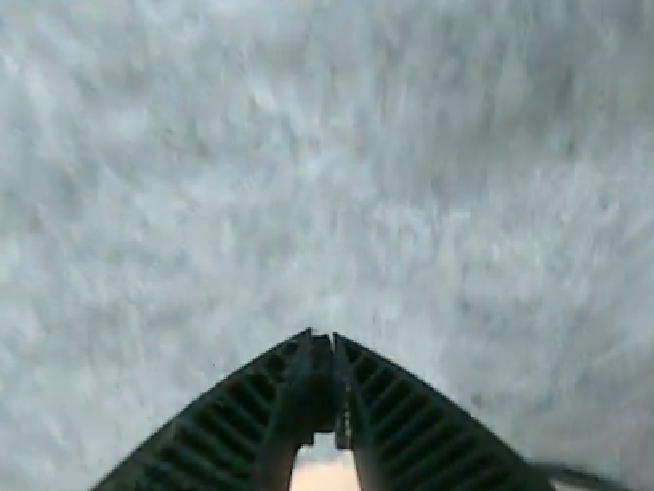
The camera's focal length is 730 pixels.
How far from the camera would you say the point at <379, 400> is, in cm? 11.2 cm
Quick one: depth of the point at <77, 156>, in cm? 14.6 cm
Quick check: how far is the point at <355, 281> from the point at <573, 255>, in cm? 4.6 cm
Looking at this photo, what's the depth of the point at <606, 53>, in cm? 12.4 cm
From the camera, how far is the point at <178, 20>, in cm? 12.9 cm
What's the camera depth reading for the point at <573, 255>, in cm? 14.5 cm
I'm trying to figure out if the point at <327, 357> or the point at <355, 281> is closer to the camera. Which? The point at <327, 357>
